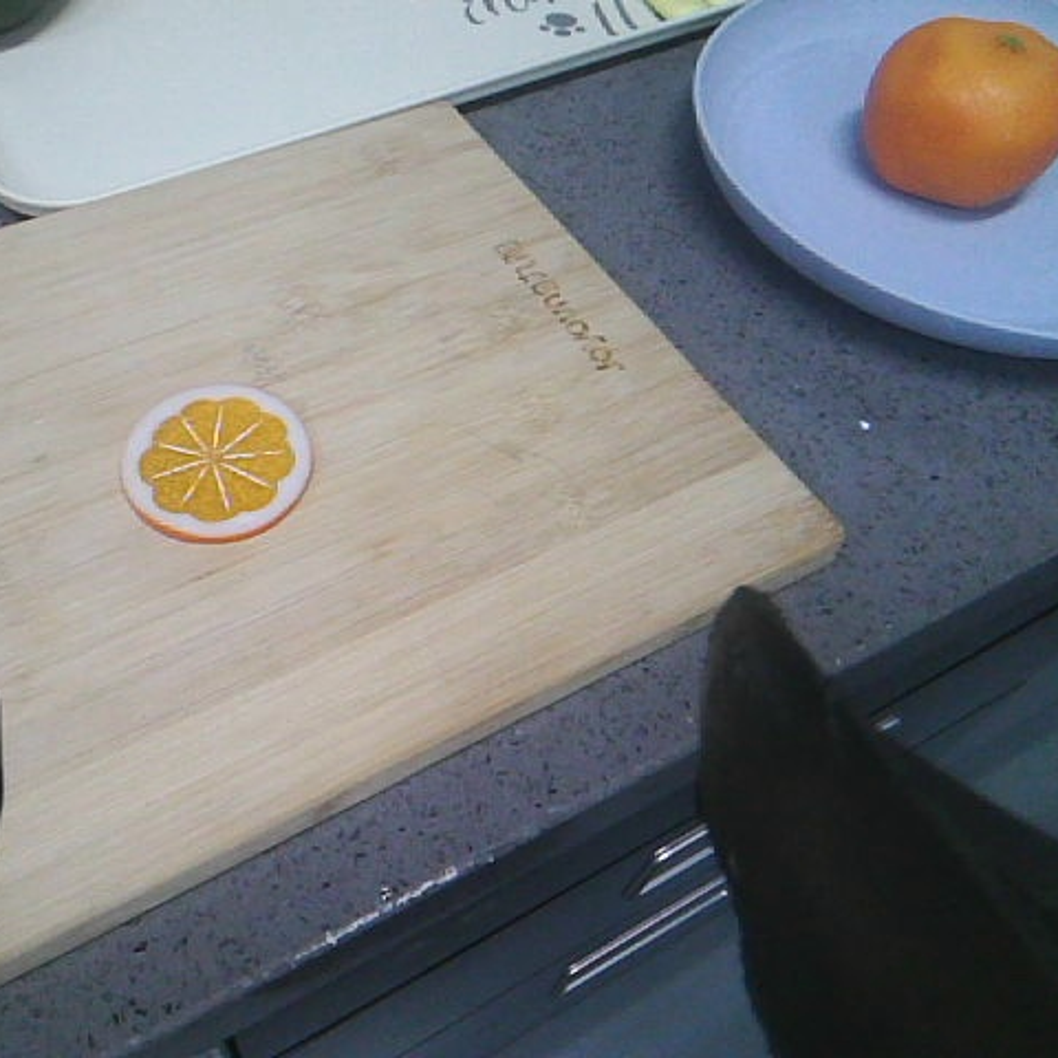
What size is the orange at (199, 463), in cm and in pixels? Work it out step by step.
True size ≈ 5.6 cm
Endpoints: (122, 463), (309, 463)
Size in pixels = 309 - 122 = 187 px
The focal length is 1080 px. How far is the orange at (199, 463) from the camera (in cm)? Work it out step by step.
Distance from the camera = focal length · true size / size in pixels = 1080 · 5.6 / 187 = 32.3 cm
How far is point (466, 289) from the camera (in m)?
0.379
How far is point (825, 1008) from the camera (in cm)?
8.4
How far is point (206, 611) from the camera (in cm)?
30.1
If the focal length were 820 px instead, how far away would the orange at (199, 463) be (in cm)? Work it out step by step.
Distance from the camera = focal length · true size / size in pixels = 820 · 5.6 / 187 = 24.6 cm
